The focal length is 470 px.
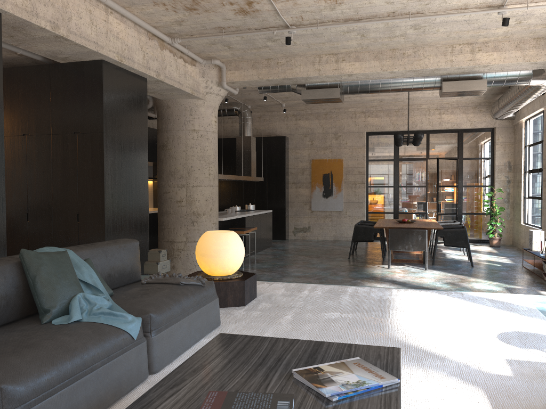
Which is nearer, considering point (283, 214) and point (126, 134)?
point (126, 134)

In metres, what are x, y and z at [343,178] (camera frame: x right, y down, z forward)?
(2.04, -0.75, 13.63)

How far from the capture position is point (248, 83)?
26.7 feet

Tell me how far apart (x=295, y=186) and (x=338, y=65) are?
672 centimetres

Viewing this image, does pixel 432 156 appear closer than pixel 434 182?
Yes

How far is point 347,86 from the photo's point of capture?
8257 mm

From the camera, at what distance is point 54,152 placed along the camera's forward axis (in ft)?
18.8

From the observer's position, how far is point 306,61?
7.65 meters

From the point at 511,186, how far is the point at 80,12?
11.3m

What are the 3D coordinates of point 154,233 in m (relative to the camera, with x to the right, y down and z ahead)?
(-2.97, 0.73, 11.90)

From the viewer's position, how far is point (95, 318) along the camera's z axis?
2.46 m

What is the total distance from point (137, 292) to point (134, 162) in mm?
3455

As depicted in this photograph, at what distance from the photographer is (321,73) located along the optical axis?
759cm

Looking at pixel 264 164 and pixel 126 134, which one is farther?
pixel 264 164

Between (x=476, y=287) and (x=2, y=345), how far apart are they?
6.66 meters

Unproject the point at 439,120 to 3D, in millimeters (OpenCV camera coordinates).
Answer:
(4543, -2290, 12892)

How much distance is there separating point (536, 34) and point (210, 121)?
5.13 m

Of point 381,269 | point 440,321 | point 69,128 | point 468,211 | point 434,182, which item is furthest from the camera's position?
point 434,182

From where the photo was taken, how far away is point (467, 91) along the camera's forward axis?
7525 millimetres

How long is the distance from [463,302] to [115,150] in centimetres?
423

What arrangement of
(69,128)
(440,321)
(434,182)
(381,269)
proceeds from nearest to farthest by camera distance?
(440,321), (69,128), (381,269), (434,182)

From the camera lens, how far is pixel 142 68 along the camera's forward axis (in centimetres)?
609

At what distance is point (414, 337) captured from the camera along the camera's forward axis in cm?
332
